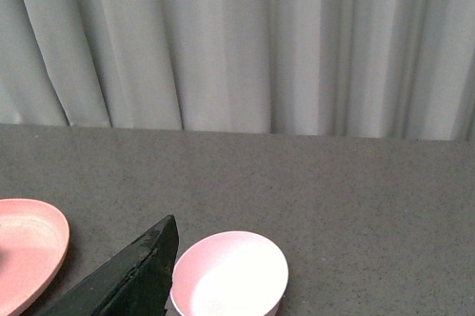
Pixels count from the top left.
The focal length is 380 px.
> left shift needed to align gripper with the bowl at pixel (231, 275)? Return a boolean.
True
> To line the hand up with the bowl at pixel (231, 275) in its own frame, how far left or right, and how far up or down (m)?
Left 0.083 metres and down 0.293 metres.
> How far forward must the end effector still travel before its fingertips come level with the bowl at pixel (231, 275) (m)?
0.231 metres.
